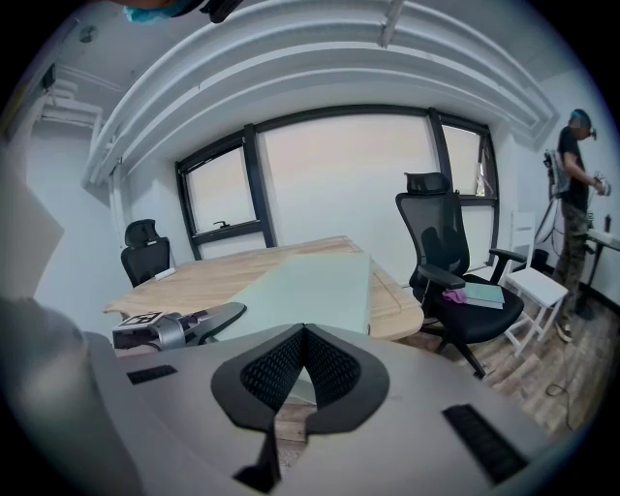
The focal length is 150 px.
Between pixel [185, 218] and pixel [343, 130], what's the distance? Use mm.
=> about 1620 mm
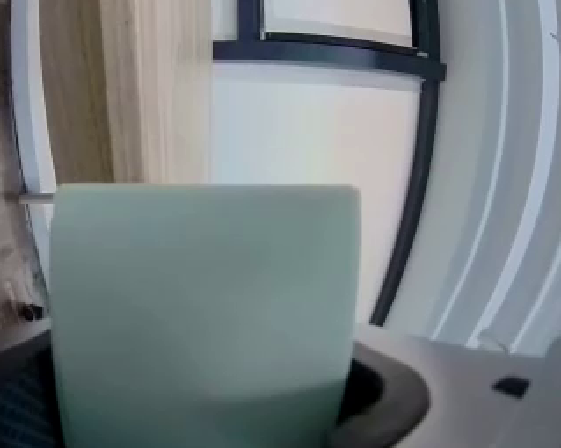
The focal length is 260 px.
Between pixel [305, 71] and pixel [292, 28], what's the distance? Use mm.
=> about 174 mm
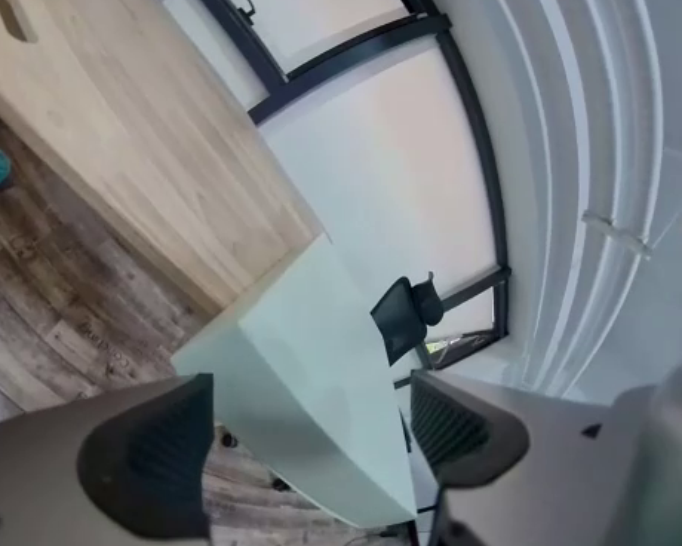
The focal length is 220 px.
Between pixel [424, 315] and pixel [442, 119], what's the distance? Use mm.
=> about 999 mm
